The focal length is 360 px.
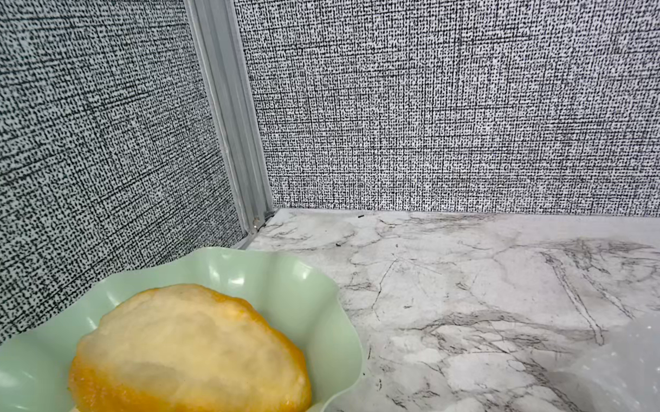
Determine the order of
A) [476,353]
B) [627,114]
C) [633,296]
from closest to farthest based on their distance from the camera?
[476,353] < [633,296] < [627,114]

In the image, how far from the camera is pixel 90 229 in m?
0.331

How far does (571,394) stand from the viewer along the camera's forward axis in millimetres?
218

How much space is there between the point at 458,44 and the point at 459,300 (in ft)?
0.915

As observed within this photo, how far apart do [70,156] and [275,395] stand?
266 millimetres

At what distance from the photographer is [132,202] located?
0.375 metres

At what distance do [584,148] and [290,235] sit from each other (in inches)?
14.33

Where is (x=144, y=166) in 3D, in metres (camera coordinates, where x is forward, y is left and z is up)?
(0.392, 0.190, 0.035)

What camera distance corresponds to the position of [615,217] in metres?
0.399

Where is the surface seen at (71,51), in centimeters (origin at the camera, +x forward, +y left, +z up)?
(32.7, 21.1, 11.6)

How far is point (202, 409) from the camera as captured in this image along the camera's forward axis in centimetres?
16.7

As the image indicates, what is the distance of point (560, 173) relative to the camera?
0.447 meters

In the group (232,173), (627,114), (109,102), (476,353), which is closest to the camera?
(476,353)

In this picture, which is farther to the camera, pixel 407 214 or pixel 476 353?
pixel 407 214

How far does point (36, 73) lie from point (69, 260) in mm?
136

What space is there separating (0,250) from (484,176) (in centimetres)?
48.6

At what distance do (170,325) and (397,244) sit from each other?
26.6cm

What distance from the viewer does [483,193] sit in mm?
479

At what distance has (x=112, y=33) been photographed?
36.5 centimetres

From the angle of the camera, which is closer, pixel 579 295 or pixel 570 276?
pixel 579 295

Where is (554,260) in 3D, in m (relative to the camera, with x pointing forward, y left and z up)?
(0.344, -0.219, -0.051)

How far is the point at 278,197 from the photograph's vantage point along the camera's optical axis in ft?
1.858

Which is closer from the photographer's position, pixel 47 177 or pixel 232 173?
pixel 47 177
